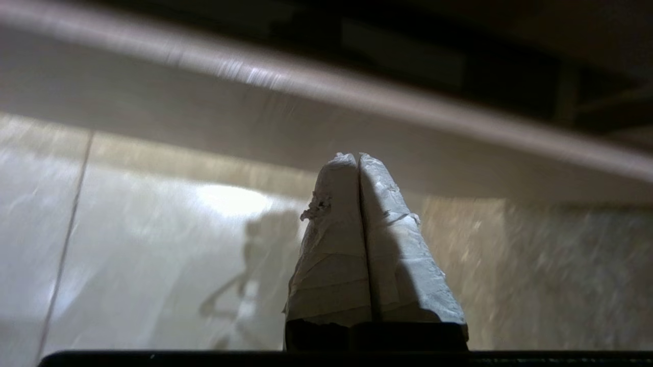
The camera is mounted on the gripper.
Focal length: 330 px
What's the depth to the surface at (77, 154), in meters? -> Roughly 0.488m from the viewpoint.
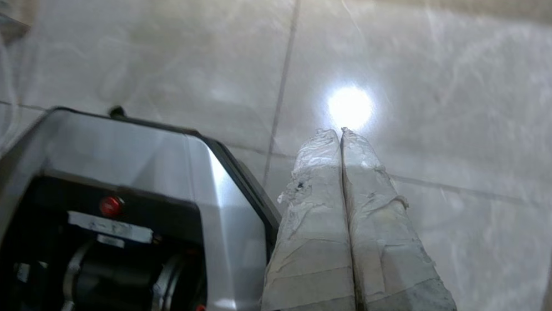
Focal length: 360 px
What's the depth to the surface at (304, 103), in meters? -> Roughly 0.708m from the viewpoint.
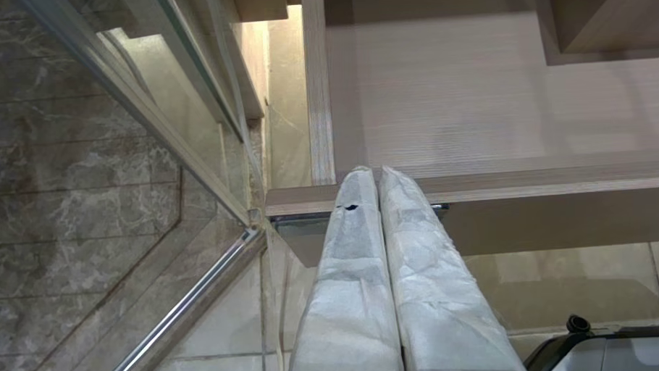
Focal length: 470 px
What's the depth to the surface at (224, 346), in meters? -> Roughly 0.654m from the viewpoint.
